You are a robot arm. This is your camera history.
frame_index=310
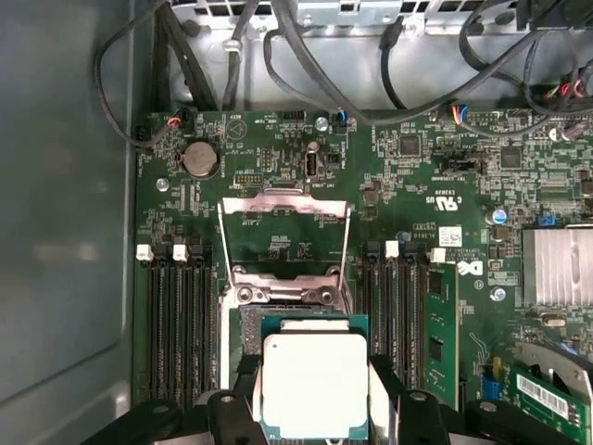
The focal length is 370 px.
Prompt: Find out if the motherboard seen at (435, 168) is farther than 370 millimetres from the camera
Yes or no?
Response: no

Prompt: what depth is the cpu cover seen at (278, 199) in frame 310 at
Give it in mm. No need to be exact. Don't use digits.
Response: two hundred fourteen millimetres

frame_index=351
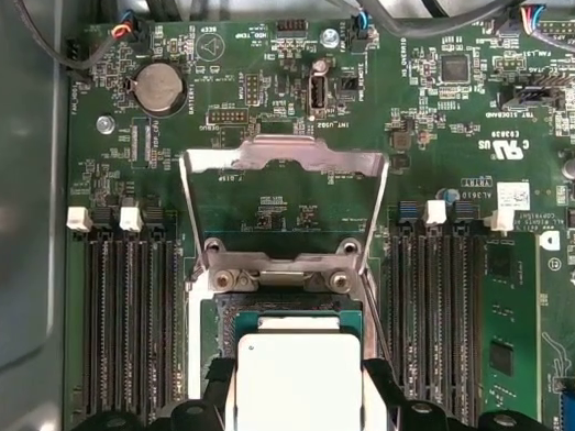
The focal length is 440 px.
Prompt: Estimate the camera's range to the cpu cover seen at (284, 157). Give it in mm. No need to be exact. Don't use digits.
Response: one hundred eighty-one millimetres

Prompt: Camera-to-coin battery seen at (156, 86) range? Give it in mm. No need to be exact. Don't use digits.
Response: one hundred seventy-six millimetres

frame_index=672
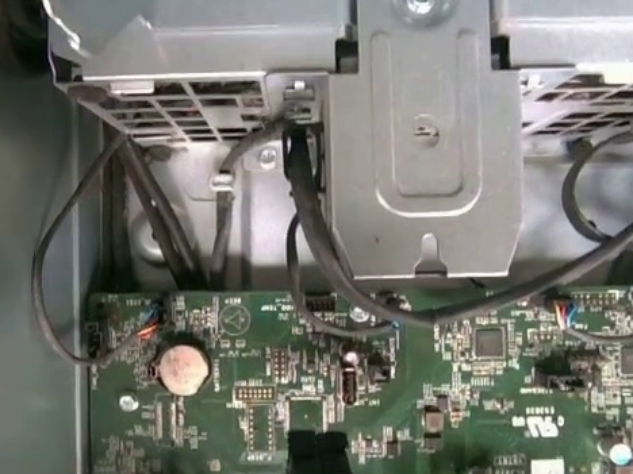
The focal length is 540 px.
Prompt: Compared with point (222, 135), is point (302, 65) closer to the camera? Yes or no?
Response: yes

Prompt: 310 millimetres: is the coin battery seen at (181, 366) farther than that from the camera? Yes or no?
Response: no

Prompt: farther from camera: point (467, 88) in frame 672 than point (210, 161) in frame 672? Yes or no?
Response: no

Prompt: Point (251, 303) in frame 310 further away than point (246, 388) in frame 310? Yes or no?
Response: yes

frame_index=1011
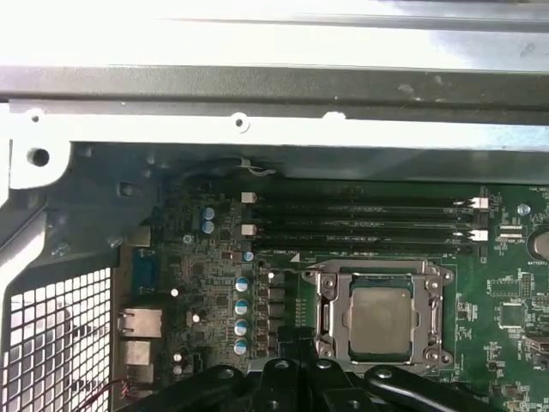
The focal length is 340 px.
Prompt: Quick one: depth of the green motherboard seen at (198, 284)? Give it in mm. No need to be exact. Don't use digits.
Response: two hundred thirty millimetres

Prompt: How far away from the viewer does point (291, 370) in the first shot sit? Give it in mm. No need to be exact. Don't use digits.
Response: one hundred fifty millimetres

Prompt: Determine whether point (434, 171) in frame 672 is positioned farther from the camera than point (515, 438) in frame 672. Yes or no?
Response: no

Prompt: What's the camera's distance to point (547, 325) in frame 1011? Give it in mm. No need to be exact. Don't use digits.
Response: two hundred thirty millimetres

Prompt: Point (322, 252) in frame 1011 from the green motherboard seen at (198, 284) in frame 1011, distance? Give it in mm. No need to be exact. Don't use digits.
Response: eighty-six millimetres

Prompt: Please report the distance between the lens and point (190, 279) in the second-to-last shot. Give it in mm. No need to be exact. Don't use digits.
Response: two hundred twenty-six millimetres

